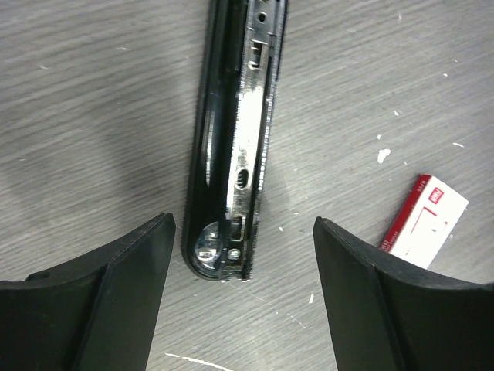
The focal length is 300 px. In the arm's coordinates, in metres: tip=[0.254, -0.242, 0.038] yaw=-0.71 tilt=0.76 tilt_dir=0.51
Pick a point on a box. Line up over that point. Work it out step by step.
Box: pixel (429, 214)
Spot straight below the gripper: (236, 215)
Offset right in the image ≈ 0.135 m
Offset up in the image ≈ -0.009 m
Image right, in the arm's axes = (cos(yaw), sin(yaw)) = (cos(-0.71), sin(-0.71)) = (0.758, -0.652)
Image up, in the arm's axes = (-sin(yaw), cos(yaw)) = (0.652, 0.758)
Move = offset right * image right + offset up * image up = 0.135 * (0.758, -0.652) + (-0.009) * (0.652, 0.758) = (0.096, -0.095) m
Target = tip + move = (0.254, -0.242) + (0.096, -0.095) = (0.350, -0.337) m
Distance to move = sqrt(0.096^2 + (-0.095)^2) = 0.135 m
Lined up before the move (within 0.02 m)? 0.135 >= 0.02, so no
